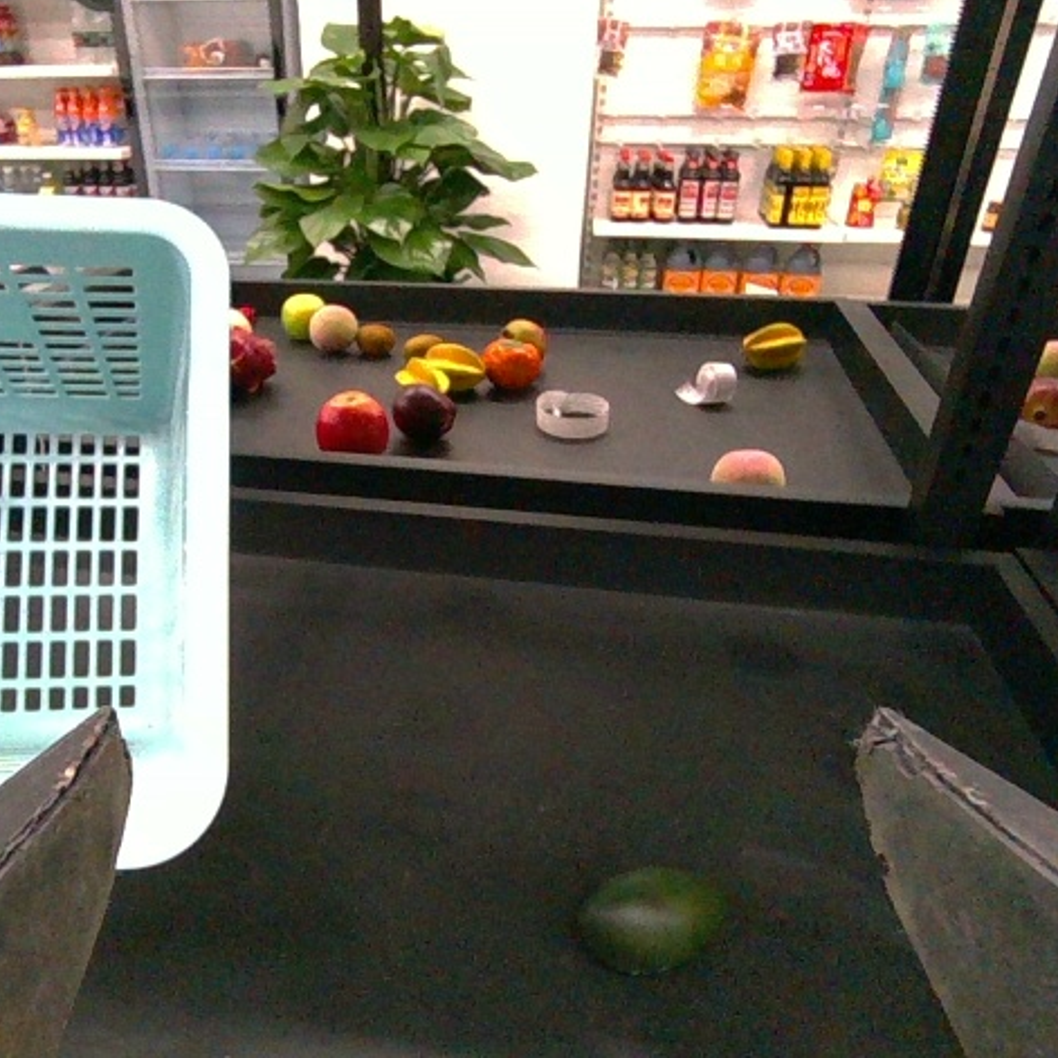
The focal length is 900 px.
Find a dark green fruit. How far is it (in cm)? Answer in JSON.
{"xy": [652, 917], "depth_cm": 51.8}
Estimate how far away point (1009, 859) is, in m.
0.08
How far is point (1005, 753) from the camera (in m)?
0.67
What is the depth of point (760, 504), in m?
0.90
